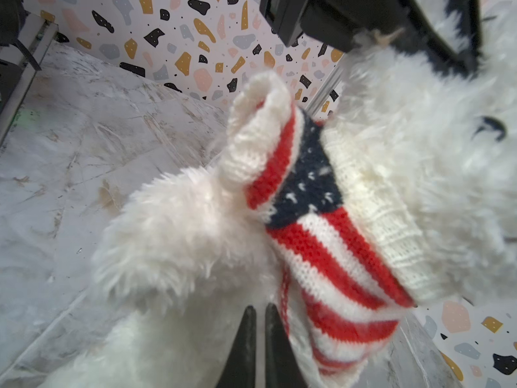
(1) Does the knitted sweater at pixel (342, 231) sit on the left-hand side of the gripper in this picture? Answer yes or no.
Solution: no
